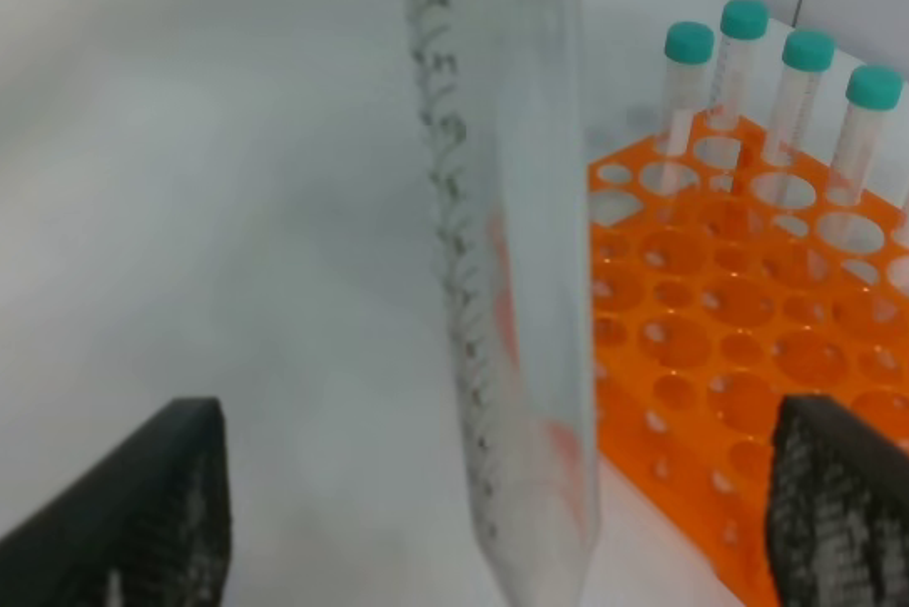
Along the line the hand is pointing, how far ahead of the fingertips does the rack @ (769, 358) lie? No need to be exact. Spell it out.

nine inches

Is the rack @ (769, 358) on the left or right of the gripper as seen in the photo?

right

